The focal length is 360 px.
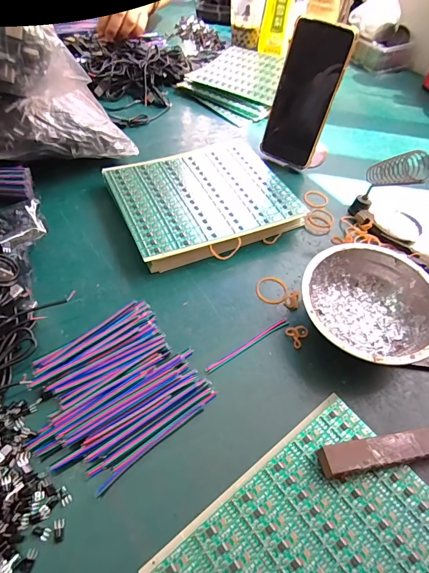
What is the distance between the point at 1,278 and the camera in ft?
1.004

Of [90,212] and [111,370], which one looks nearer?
[111,370]

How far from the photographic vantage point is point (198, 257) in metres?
0.382

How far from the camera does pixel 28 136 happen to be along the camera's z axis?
1.311 ft

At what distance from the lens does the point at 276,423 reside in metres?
0.290

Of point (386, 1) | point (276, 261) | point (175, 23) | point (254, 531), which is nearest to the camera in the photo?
point (254, 531)

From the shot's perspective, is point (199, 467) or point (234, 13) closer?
point (199, 467)

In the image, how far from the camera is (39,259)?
37.7 cm

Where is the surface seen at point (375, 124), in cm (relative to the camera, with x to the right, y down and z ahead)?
(28.8, -28.8, 63.9)

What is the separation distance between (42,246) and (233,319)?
222mm

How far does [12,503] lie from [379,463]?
0.256 meters

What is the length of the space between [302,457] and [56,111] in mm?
437

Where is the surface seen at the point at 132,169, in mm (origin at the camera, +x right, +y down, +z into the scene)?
(-102, -146, 448)

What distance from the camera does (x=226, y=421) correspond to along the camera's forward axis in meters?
0.288

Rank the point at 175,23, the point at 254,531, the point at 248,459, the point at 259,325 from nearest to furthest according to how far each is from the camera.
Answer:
the point at 254,531
the point at 248,459
the point at 259,325
the point at 175,23

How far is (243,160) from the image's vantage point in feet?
1.554

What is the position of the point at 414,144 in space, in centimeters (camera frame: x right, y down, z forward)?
(32.7, -23.2, 58.7)

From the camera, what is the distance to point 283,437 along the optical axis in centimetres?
28.3

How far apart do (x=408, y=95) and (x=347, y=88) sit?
120 mm

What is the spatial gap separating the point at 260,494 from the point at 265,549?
1.25 inches

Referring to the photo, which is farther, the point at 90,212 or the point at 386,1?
the point at 386,1

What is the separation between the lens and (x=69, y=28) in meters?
0.768
